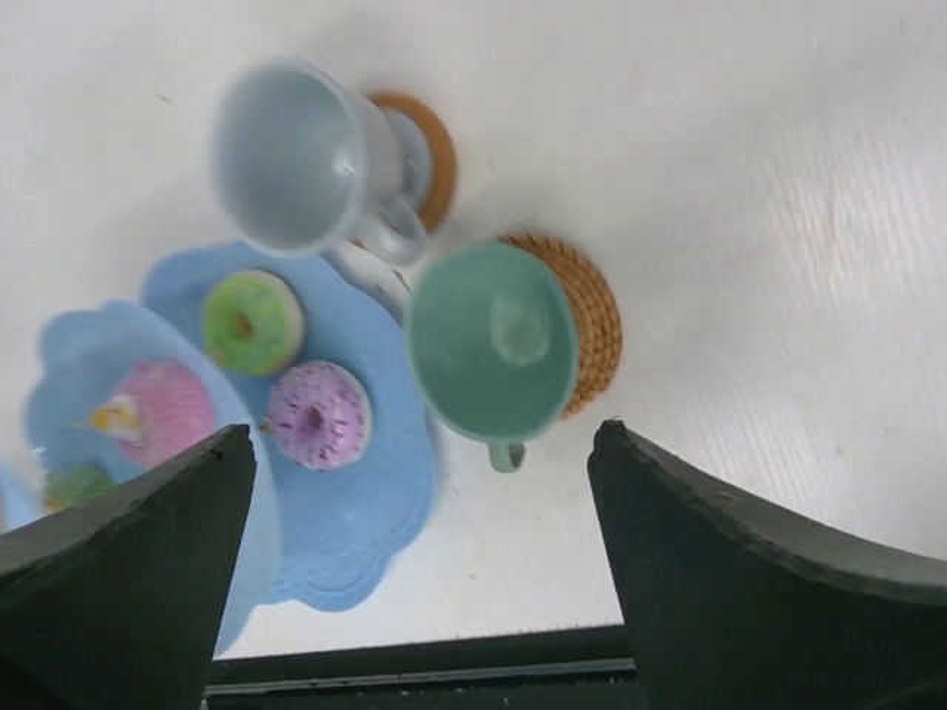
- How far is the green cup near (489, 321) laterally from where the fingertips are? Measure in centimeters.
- Around 3.5 cm to the right.
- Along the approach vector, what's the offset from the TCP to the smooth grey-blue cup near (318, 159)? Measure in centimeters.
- About 20.4 cm along the axis.
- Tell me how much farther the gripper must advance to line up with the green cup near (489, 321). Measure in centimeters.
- 15.8 cm.
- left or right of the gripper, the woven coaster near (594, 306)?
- Looks like right.
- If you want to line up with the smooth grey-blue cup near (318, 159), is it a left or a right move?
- Hmm, left.
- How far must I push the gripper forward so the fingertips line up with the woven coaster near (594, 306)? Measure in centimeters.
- 15.4 cm.
